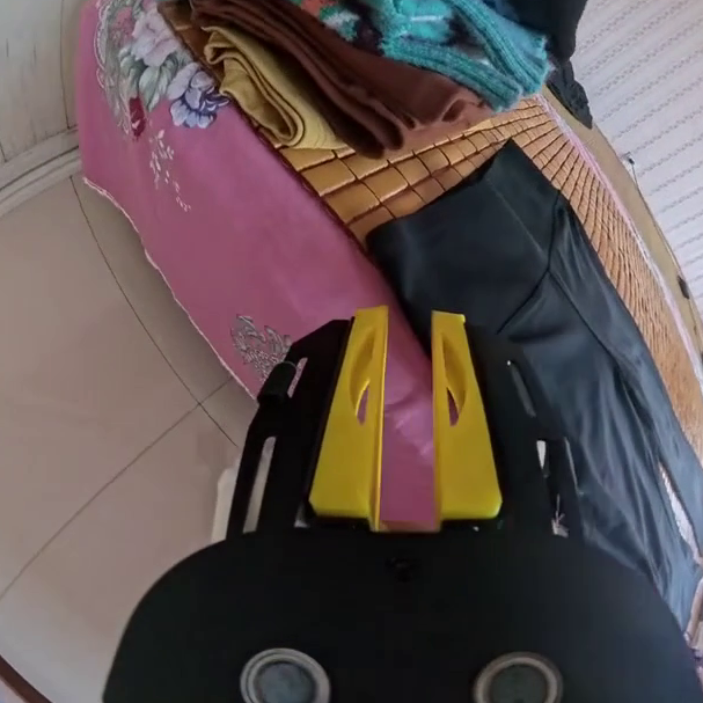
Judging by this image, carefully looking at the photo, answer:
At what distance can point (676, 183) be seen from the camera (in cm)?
104.4

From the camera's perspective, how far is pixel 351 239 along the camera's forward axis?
208mm

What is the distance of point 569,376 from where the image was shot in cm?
29.5

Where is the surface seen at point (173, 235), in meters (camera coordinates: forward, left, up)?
(0.313, 0.195, 0.115)

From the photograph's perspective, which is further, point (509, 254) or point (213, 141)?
point (509, 254)

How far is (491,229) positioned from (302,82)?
0.211m

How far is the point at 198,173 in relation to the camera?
218mm

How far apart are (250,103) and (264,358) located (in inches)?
8.88

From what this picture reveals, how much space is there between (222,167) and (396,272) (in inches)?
5.93

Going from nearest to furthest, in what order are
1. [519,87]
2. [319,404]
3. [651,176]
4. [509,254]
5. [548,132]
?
1. [319,404]
2. [519,87]
3. [509,254]
4. [548,132]
5. [651,176]

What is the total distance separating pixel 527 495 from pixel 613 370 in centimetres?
40.4

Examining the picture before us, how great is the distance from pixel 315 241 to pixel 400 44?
5.48 inches

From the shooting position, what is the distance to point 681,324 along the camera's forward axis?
778mm

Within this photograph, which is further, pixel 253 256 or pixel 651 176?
pixel 651 176

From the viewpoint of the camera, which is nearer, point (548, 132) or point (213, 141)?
point (213, 141)

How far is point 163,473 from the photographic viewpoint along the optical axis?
0.566 meters

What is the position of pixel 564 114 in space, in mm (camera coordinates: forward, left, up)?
(764, -708, 818)

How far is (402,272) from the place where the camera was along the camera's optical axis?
21.3 cm

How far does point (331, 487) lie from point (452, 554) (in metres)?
0.029

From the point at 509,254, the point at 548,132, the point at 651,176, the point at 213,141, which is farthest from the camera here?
the point at 651,176

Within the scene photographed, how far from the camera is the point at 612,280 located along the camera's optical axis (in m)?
0.430

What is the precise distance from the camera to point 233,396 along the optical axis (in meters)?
0.666

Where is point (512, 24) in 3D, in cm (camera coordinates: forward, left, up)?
(14.3, -10.9, 24.5)
